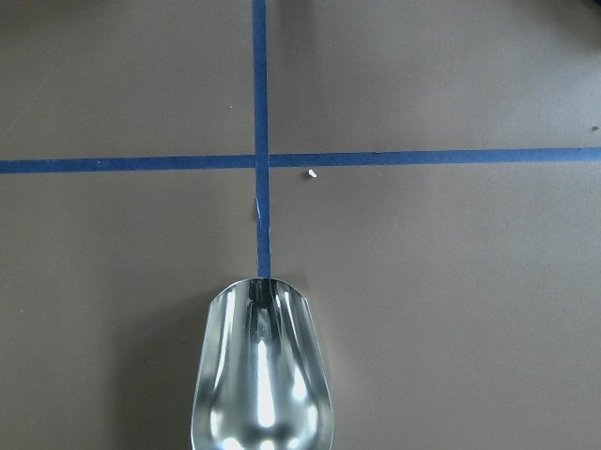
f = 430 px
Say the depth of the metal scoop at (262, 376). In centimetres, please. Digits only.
30.6
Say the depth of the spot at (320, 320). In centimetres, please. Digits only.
33.1
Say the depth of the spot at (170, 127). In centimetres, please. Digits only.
32.8
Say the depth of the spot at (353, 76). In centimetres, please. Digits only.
33.0
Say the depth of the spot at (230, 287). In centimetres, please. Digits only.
31.9
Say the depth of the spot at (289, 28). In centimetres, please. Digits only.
32.9
